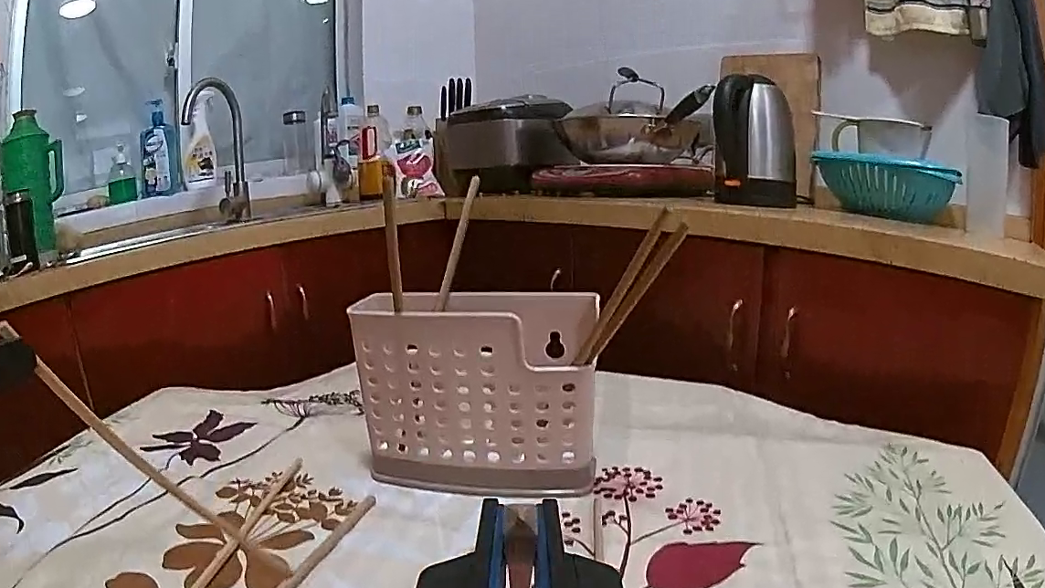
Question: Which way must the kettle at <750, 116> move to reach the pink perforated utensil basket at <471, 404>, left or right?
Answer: left

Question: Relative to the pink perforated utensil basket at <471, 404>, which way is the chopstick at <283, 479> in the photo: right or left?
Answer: left

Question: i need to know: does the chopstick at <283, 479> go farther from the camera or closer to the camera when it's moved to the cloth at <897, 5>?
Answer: farther

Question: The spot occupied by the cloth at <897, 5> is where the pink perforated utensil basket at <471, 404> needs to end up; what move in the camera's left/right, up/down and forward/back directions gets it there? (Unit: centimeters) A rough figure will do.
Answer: 77 centimetres to the right, then 75 centimetres up, then 32 centimetres forward

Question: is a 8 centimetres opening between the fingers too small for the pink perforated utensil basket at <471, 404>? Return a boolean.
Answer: true

